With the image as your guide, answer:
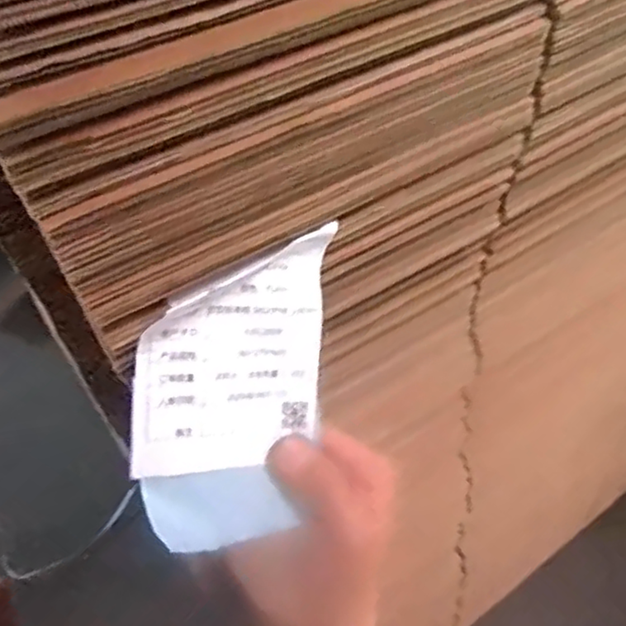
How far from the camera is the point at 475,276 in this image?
20.40 inches

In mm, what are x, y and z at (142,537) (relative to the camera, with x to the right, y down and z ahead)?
(-351, 461, 1357)

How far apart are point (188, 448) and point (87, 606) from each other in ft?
3.597

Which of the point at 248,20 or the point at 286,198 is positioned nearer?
the point at 248,20

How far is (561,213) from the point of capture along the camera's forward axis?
0.519m

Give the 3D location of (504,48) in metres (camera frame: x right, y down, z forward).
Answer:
(0.097, -0.134, 0.335)

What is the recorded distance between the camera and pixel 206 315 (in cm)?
33.8

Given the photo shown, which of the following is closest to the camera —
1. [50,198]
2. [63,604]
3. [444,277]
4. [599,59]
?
[50,198]

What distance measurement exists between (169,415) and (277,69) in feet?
0.578

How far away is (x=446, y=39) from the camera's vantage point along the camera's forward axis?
0.315 m

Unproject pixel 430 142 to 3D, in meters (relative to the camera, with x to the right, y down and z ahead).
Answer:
(0.063, -0.091, 0.352)

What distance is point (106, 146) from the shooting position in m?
0.260

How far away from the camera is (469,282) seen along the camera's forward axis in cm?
51.9

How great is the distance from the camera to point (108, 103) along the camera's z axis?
0.253 m

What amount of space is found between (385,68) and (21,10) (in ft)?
0.512

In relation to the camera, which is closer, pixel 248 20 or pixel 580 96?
pixel 248 20

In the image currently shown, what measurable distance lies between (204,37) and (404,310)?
0.892 ft

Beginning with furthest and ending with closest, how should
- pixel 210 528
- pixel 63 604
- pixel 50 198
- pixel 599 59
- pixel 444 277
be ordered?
pixel 63 604, pixel 444 277, pixel 599 59, pixel 210 528, pixel 50 198

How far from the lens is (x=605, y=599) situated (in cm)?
165.3

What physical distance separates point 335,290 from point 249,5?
18.2 cm

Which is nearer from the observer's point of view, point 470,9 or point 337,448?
point 470,9

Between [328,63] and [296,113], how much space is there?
0.084ft

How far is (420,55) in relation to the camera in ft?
1.025
